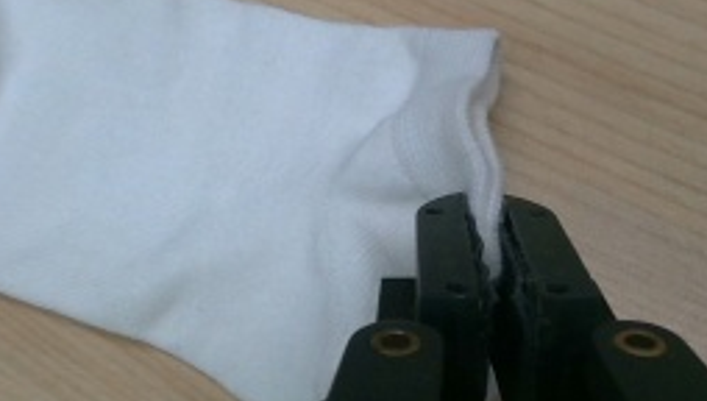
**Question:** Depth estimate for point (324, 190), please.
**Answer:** Somewhere near 10.6cm.

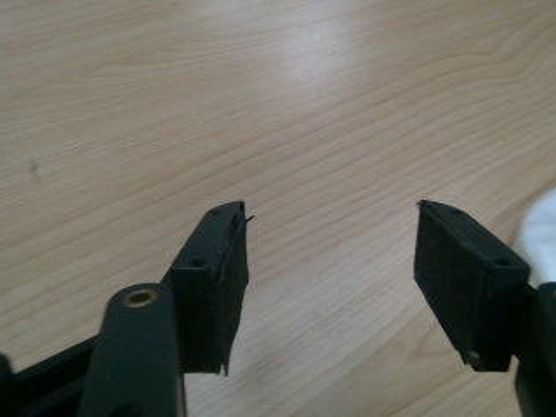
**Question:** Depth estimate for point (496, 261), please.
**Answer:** Somewhere near 6.9cm.

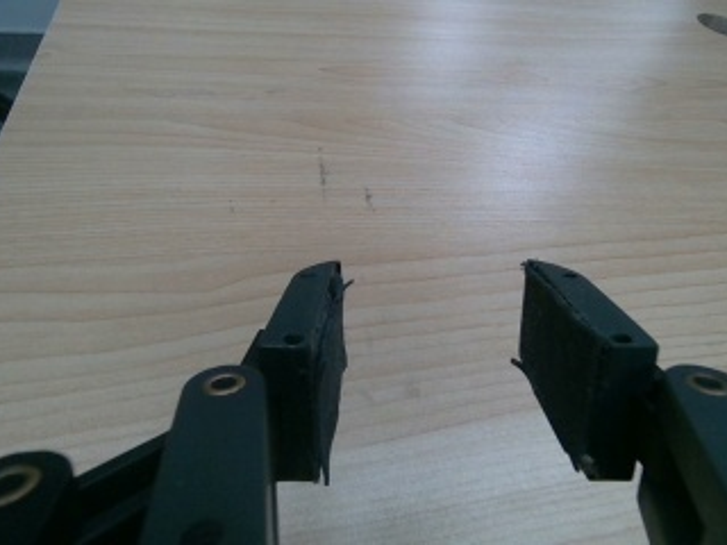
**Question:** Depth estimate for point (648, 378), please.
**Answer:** Somewhere near 7.0cm.

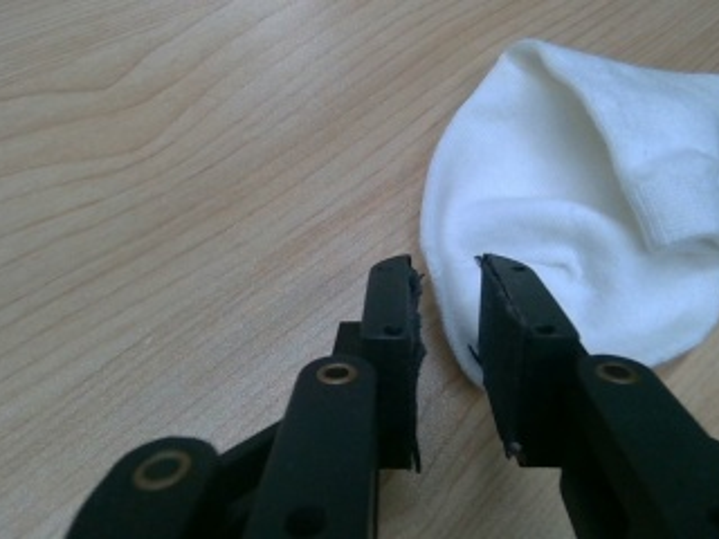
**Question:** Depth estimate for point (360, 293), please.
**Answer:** Somewhere near 11.7cm.

